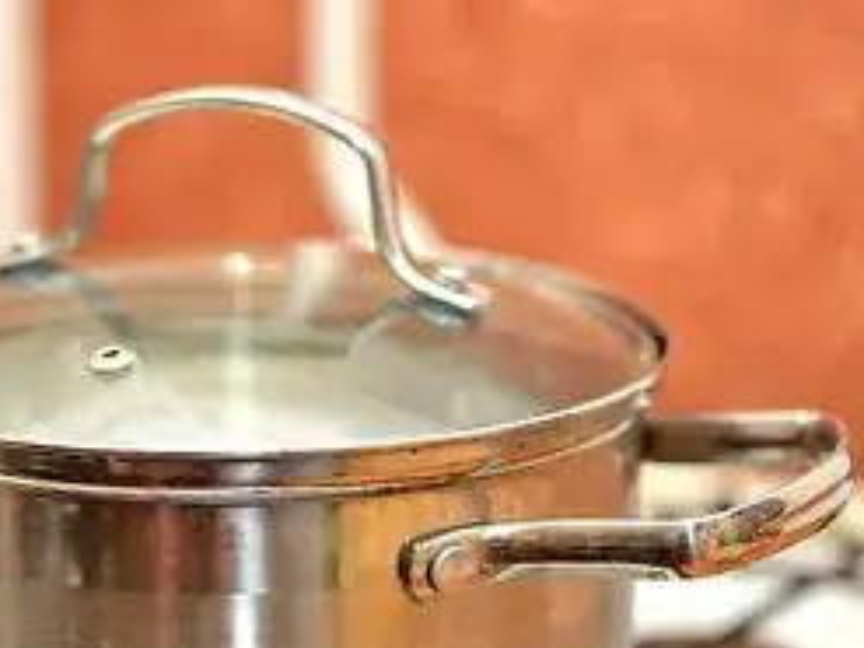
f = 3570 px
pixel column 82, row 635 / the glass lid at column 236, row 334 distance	14.0cm
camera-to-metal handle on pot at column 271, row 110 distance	85.6cm
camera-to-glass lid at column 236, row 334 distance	93.1cm
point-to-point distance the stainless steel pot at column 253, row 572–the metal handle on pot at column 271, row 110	12.2cm
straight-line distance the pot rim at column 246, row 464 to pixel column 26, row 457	5.2cm
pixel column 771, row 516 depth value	80.3cm
